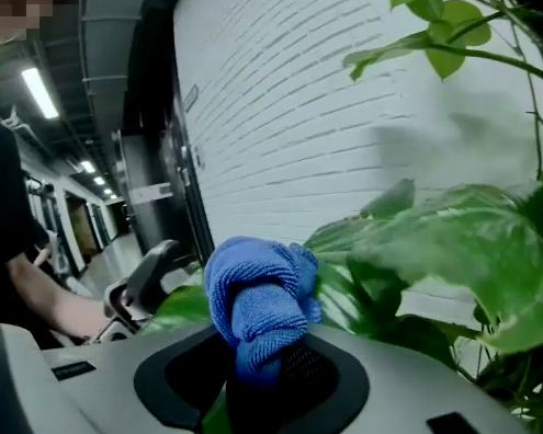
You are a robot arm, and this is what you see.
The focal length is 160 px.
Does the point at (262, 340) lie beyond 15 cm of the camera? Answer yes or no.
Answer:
No
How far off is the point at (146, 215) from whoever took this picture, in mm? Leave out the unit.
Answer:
2540
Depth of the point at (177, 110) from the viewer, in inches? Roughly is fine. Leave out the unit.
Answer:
49
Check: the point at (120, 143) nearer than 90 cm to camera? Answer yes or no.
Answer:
No
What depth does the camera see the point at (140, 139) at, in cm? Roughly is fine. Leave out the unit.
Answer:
244
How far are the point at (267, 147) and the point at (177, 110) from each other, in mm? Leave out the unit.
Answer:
1160
